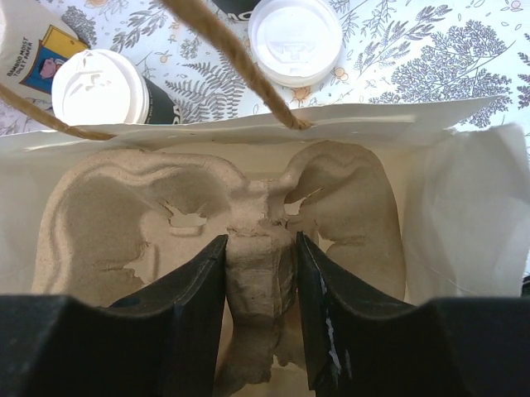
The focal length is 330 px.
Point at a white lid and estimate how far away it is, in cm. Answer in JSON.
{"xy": [295, 35], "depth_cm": 33.2}
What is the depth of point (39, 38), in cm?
33.7
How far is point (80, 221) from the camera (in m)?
0.152
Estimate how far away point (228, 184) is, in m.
0.129
